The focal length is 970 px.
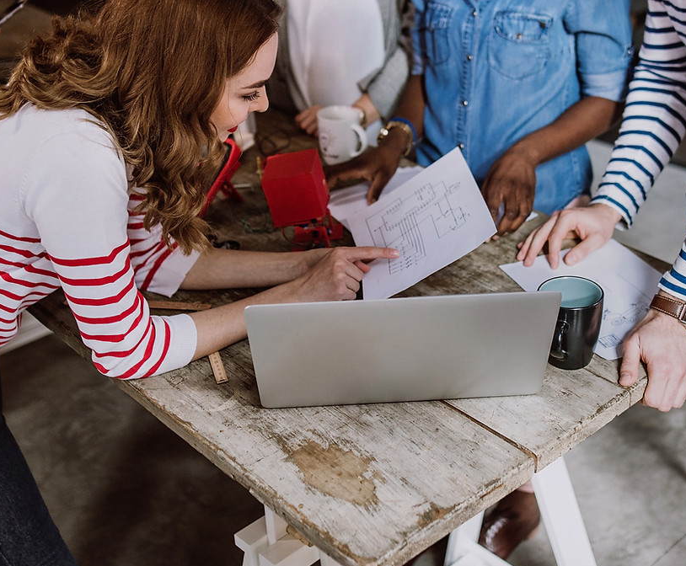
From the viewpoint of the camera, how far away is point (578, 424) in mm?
1229

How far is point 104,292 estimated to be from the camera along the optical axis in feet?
3.78

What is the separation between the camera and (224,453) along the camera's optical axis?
1183 mm

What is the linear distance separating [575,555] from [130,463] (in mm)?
1170

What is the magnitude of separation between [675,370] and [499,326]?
0.29m

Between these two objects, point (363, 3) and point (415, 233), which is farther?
point (363, 3)

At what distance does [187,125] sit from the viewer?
119 cm

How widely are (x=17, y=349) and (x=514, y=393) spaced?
6.90 feet

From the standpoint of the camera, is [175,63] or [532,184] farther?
[532,184]

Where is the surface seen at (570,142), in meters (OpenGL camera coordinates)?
(0.40, 0.25, -1.76)

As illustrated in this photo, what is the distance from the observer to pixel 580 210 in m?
1.54

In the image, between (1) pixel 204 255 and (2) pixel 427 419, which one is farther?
(1) pixel 204 255

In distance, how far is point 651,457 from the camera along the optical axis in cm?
246

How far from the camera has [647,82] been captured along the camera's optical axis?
5.41ft

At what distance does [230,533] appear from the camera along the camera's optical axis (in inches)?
88.6

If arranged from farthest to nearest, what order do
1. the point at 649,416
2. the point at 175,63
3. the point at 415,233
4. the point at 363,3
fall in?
the point at 649,416
the point at 363,3
the point at 415,233
the point at 175,63

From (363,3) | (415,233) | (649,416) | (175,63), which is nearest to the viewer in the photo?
(175,63)

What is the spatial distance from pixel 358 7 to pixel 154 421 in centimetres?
122

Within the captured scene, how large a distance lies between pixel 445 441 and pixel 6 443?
2.04 ft

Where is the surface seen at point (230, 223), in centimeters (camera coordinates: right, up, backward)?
(-20, 10, -170)

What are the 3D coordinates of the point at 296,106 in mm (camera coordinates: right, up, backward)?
(-108, 410, -2237)

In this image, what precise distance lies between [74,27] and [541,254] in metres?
0.79

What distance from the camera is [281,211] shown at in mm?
1592
